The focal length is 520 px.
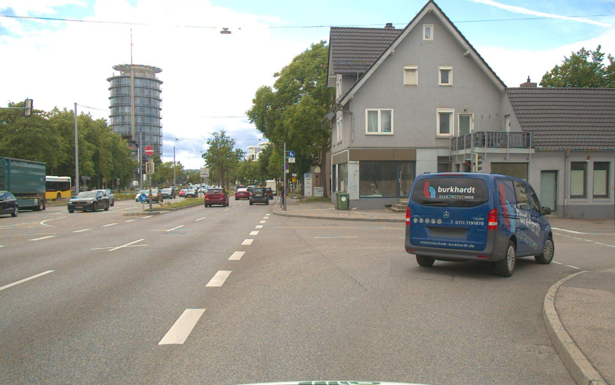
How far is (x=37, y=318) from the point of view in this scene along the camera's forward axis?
235 inches

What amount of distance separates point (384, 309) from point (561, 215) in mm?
24596

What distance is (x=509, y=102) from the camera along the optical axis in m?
30.8

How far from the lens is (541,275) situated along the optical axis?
10.2m

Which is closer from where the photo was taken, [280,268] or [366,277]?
[366,277]

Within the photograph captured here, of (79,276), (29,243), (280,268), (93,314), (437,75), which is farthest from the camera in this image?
(437,75)

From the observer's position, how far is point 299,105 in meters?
47.0

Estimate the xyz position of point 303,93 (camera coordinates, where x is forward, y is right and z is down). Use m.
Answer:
(48.06, -0.87, -8.46)

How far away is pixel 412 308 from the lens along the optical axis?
6.61 meters

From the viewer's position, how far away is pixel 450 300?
23.7ft

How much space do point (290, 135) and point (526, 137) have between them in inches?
890

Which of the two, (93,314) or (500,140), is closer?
(93,314)

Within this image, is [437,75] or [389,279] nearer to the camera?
[389,279]

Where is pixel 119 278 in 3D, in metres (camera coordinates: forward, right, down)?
(8.41, -3.14, 1.38)

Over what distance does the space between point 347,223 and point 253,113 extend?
97.1 ft

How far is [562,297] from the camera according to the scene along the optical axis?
706cm

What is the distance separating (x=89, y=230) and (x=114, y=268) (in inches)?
401

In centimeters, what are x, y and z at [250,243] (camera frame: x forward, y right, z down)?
(1429, -171, 143)

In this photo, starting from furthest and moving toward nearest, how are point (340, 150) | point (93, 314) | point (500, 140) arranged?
1. point (340, 150)
2. point (500, 140)
3. point (93, 314)

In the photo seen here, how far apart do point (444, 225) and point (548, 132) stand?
72.6ft

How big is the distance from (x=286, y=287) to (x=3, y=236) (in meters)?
13.0

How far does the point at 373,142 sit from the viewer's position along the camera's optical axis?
103 feet

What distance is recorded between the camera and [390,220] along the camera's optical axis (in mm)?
24045
